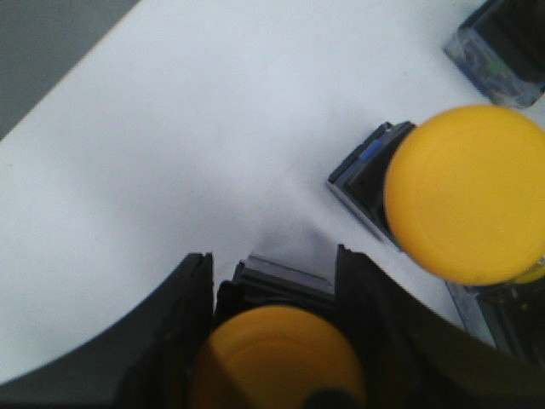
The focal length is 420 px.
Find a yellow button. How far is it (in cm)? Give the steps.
Pixel: (464, 185)
Edge pixels: (464, 107), (464, 283)
Apparent size = 283 - 107 = 176 px
Real size ≈ 3.7 cm
Depth = focal length * real size / apparent size = 420 * 3.7 / 176 = 8.8 cm
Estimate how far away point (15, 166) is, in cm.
15.6
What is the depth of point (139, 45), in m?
0.158
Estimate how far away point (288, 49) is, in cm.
16.0
